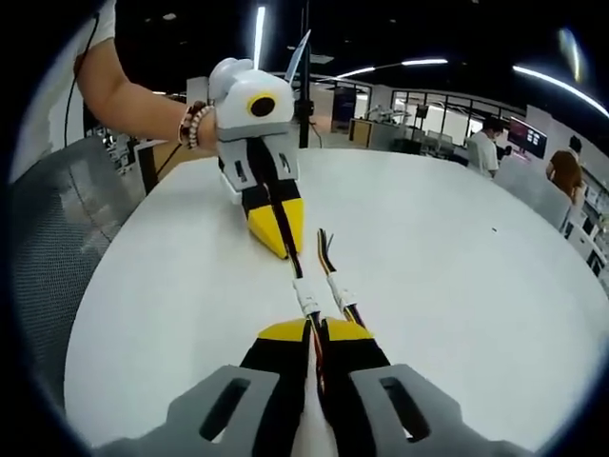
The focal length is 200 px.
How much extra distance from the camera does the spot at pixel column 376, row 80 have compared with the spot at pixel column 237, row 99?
roughly 452.9 centimetres

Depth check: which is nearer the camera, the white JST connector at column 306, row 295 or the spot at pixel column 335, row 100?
the white JST connector at column 306, row 295

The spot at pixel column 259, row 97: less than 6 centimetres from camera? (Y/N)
N

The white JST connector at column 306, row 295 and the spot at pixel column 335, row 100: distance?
roughly 618.7 centimetres

